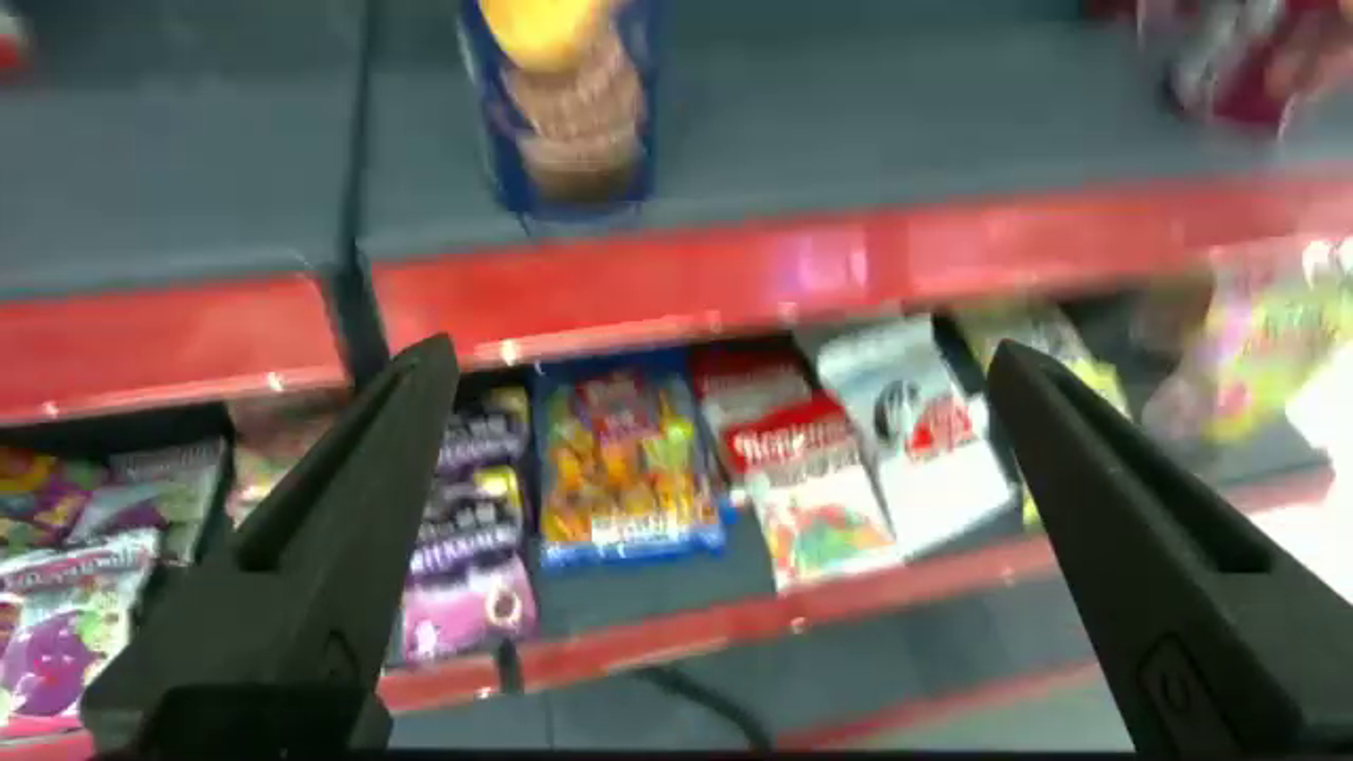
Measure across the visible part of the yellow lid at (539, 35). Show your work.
Physical span ≈ 3.0 cm
Opposite edges: (493, 35), (592, 35)
Span in the image = 592 - 493 = 99 px
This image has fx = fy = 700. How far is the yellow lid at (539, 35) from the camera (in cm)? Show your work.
Distance from the camera = focal length · physical span / span in the image = 700 · 3.0 / 99 = 21.2 cm
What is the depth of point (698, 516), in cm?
62.4
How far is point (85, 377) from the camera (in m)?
0.245
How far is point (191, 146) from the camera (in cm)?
29.6
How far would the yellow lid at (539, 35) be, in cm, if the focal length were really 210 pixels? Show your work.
Distance from the camera = focal length · physical span / span in the image = 210 · 3.0 / 99 = 6.4 cm
